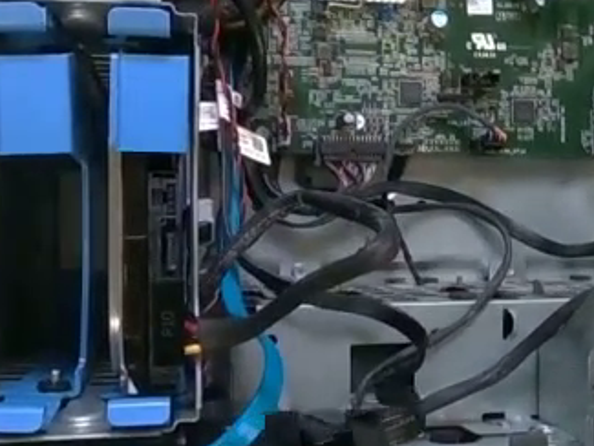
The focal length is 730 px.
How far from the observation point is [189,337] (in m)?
0.19

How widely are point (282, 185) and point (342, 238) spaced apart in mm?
41

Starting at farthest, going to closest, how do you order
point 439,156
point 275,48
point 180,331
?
point 439,156, point 275,48, point 180,331

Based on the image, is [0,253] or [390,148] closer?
[0,253]

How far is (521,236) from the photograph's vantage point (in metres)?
0.36

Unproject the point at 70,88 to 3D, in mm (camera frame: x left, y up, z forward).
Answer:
(60, 36, 190)

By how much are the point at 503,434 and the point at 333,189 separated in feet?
0.45

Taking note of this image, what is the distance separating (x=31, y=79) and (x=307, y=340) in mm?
130

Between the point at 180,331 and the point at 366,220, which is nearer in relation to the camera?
the point at 180,331

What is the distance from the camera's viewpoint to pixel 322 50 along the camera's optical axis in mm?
338

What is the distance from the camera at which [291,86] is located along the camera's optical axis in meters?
0.34

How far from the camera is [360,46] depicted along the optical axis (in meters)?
0.34

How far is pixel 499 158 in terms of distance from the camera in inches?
14.60

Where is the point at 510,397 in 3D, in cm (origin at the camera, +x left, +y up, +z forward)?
(-7.9, -6.4, 27.1)

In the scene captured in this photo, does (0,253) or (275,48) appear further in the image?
(275,48)

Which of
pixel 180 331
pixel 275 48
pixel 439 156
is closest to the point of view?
pixel 180 331

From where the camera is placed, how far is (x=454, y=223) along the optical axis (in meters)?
0.37

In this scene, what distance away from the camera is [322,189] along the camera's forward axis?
0.35 m

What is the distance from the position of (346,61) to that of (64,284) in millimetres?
167

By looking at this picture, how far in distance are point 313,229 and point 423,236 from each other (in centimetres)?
5.7

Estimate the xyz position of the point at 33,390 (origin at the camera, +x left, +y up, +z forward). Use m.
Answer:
(0.079, -0.050, 0.213)

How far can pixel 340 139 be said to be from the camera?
0.34 metres

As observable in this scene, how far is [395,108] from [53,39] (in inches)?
7.61
